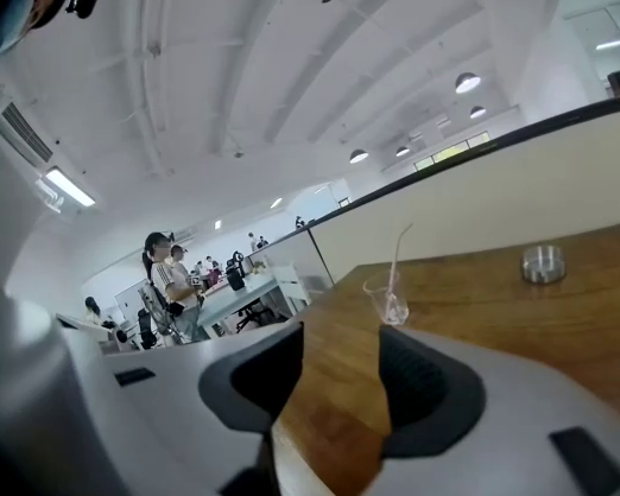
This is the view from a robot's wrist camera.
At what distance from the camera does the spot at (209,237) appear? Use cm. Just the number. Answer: 536.9
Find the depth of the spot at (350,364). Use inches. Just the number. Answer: 12.2
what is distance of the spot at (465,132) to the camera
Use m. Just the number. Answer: 3.393
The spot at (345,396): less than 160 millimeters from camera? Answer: No.
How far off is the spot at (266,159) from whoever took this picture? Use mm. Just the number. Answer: 4185
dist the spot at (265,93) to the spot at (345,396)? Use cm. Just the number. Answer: 394.3
